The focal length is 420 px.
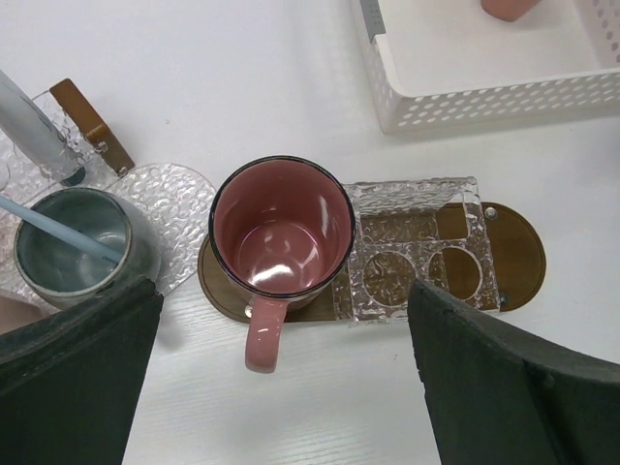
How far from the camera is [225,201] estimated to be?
25.7 cm

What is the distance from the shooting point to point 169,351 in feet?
1.172

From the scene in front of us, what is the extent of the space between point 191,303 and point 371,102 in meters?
0.271

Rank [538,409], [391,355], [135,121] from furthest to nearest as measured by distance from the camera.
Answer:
[135,121]
[391,355]
[538,409]

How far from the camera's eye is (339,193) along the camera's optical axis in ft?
0.845

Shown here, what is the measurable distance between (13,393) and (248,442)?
308mm

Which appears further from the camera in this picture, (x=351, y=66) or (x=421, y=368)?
(x=351, y=66)

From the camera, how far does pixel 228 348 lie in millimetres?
362

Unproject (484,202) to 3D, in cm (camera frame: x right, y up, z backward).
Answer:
(16.1, 2.7, -39.3)

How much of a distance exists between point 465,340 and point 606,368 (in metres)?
0.028

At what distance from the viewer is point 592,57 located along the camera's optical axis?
483mm

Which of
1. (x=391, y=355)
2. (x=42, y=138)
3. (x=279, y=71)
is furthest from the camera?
(x=279, y=71)

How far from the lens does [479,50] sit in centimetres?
47.0

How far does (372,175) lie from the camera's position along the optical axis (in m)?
0.419

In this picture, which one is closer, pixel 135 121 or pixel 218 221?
pixel 218 221

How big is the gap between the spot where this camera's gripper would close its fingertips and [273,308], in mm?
98

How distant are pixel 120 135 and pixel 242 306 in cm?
21.3

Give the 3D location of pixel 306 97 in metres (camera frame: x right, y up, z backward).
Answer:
(-0.004, 0.140, -0.437)

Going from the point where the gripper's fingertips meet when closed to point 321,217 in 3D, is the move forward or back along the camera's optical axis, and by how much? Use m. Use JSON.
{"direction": "forward", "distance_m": 0.160}

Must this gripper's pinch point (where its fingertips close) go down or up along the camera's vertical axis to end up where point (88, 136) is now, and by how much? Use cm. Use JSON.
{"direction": "up", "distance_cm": 9.4}

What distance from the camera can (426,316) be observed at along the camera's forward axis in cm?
12.7

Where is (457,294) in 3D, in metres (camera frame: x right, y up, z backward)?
(0.100, -0.042, -0.287)

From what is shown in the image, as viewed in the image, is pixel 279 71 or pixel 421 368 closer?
pixel 421 368

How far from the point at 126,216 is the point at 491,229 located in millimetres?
310

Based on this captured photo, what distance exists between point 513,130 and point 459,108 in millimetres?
89

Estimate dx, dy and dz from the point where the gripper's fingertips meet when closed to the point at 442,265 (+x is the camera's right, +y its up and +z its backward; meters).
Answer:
(0.101, -0.005, -0.142)

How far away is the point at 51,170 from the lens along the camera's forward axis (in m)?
0.324
